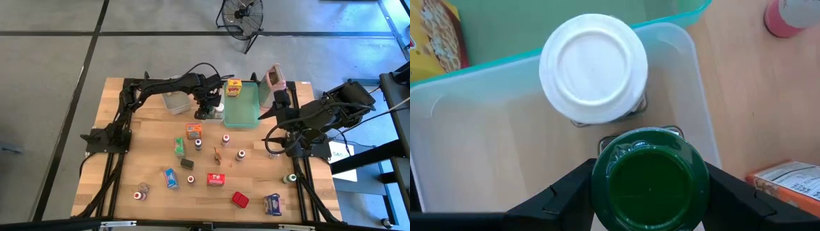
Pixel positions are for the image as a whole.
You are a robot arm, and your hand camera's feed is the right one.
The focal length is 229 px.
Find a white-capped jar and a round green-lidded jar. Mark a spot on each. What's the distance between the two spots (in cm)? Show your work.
White-capped jar: at (593, 67), depth ≈ 9.1 cm
Round green-lidded jar: at (649, 185), depth ≈ 8.1 cm
Offset across the image ≈ 4.9 cm
Depth offset = 9.1 - 8.1 = 1.0 cm
Straight-line distance = √(offset across the image² + depth offset²) = √(4.9² + 1.0²) = 5.0 cm
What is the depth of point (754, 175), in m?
0.19
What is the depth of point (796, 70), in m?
0.19
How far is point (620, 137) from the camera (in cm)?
8.8
